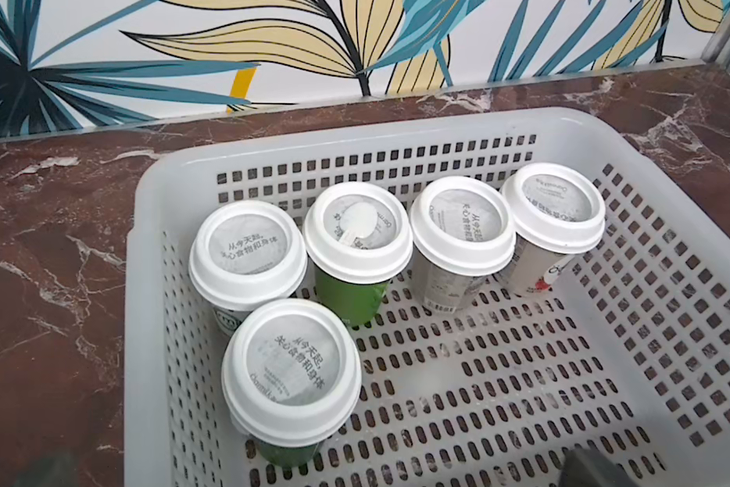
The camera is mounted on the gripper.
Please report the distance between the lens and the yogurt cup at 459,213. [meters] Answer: The depth is 0.365 m.
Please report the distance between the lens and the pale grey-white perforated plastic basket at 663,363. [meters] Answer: The depth is 0.347 m.
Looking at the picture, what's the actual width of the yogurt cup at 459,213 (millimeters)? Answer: Just about 62 mm.
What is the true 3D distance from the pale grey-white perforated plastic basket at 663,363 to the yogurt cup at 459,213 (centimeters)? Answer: They're about 15.9 cm apart.
